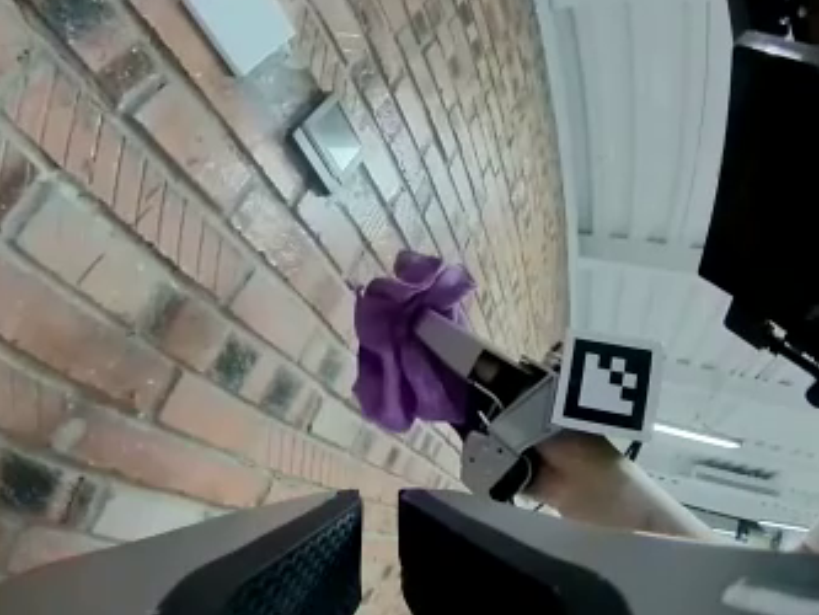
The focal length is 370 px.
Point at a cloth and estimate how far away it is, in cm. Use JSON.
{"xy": [402, 389], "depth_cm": 29.5}
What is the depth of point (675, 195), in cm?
153.4
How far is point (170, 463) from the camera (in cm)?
30.9
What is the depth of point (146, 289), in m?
0.28
